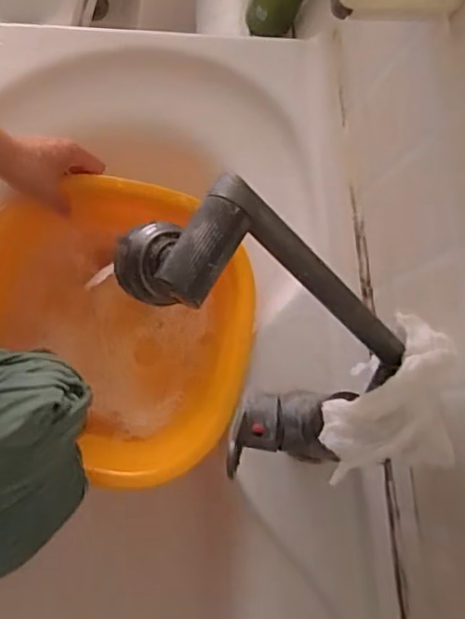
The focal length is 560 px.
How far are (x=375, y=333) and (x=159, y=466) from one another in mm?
242

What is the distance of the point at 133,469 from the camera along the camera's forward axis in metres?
0.519

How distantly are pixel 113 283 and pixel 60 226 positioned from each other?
0.084 meters

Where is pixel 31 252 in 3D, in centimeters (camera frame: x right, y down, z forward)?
(-21.6, -6.2, 55.6)

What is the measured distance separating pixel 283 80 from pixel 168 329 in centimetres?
30.1

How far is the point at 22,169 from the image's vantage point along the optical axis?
0.466m

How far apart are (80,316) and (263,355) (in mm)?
192

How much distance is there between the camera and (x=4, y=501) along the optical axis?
0.385 m

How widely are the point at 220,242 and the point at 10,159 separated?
0.276 metres

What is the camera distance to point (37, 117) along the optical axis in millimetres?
564

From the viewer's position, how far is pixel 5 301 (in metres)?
0.559

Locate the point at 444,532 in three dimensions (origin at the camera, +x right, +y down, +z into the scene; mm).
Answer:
(134, 144, 462)

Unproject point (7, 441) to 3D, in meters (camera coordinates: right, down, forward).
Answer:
(-0.157, 0.088, 0.378)

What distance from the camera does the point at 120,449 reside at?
1.802ft

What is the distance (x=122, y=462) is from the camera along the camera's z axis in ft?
1.728

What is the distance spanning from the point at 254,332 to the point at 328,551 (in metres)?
0.294

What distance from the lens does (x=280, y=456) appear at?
72.2cm

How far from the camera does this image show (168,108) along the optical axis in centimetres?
60.1
